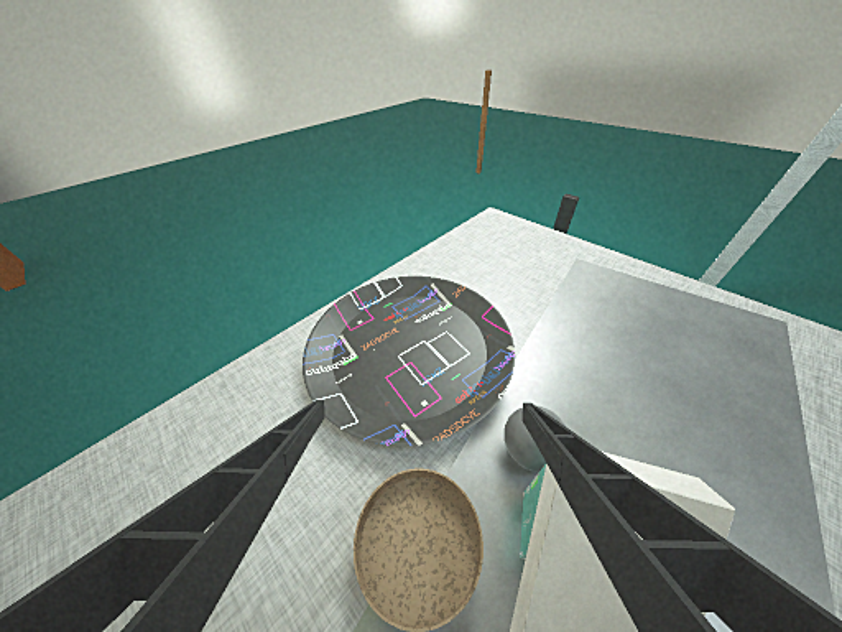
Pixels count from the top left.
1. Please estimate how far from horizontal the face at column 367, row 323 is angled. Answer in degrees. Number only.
0
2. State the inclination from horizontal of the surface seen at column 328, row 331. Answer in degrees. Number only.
27
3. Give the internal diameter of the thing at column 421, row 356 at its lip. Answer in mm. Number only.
255
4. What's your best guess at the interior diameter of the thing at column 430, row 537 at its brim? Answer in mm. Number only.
96
